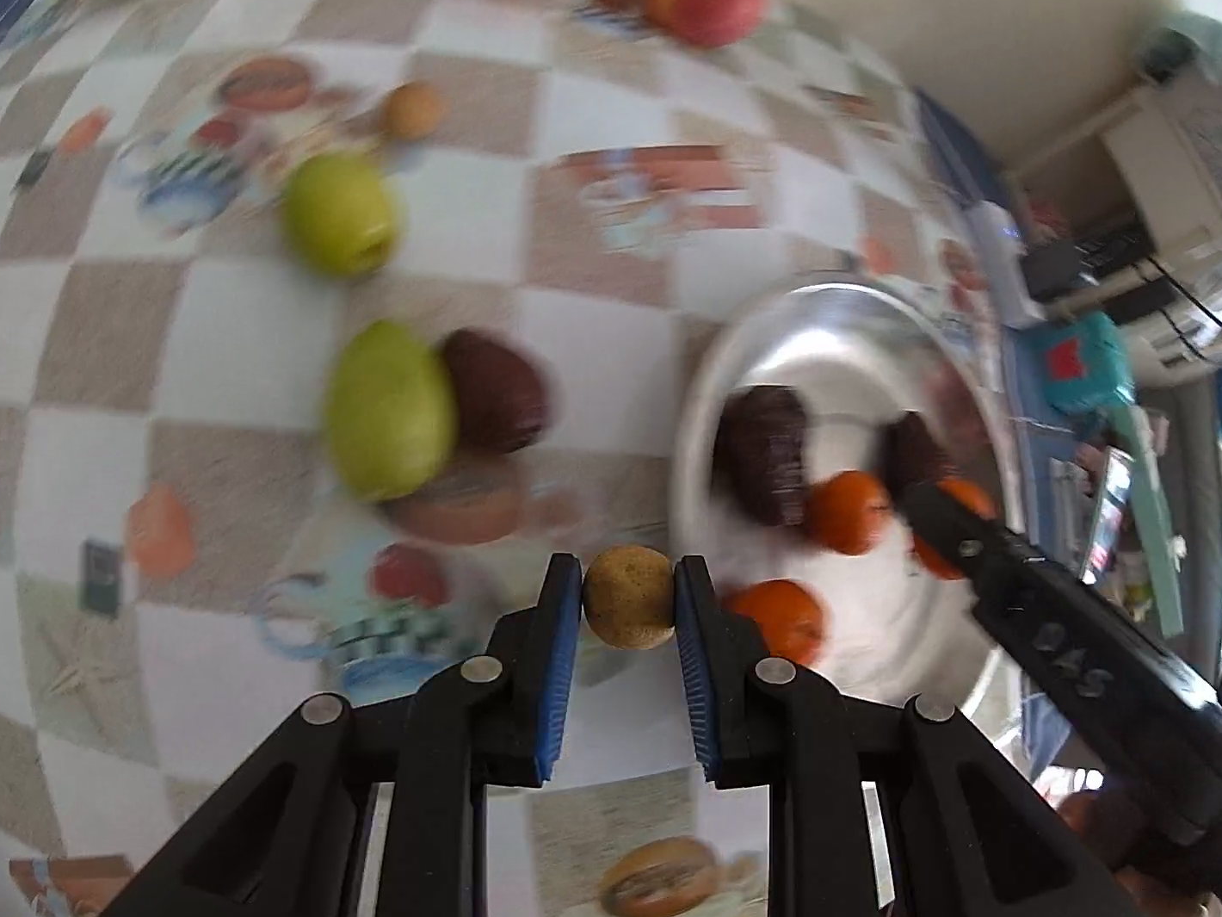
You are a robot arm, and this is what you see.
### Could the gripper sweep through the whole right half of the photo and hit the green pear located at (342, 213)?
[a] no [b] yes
a

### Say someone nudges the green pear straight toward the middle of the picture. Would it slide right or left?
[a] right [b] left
a

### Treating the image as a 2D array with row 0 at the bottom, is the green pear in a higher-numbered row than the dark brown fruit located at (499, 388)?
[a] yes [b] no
a

